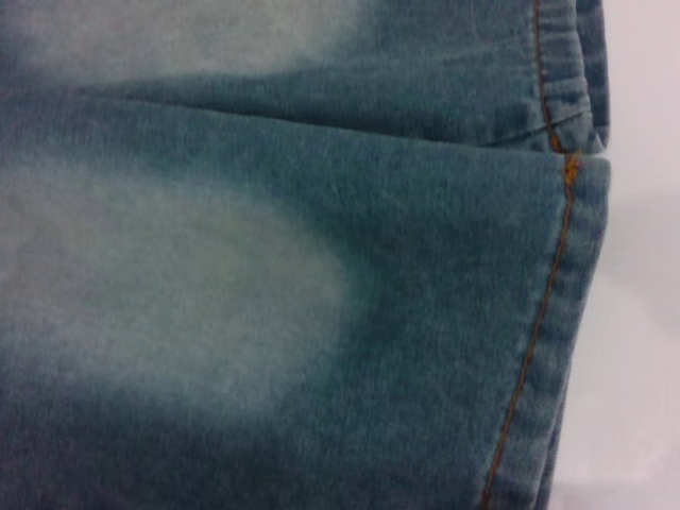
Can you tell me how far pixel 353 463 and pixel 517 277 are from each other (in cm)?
8.6

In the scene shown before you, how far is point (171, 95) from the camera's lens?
27.5cm

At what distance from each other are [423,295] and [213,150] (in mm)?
96

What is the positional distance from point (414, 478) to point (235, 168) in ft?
0.422

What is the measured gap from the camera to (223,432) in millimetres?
233

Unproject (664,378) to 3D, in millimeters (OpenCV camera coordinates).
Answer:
(106, 41, 217)

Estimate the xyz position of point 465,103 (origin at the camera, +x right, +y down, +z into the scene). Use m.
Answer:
(0.045, -0.058, 0.246)

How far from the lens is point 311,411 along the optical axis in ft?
0.753

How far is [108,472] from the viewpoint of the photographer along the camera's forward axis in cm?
23.6

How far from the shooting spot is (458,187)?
9.05 inches

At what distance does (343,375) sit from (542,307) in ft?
0.242

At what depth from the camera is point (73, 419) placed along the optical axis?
244 millimetres

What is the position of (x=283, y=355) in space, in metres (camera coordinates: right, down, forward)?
(-0.024, 0.037, 0.238)

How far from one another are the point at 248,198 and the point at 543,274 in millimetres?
112

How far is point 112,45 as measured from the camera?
0.294m

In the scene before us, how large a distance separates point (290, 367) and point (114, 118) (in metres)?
0.115

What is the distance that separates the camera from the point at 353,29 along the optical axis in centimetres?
27.6

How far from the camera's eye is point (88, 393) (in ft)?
0.806
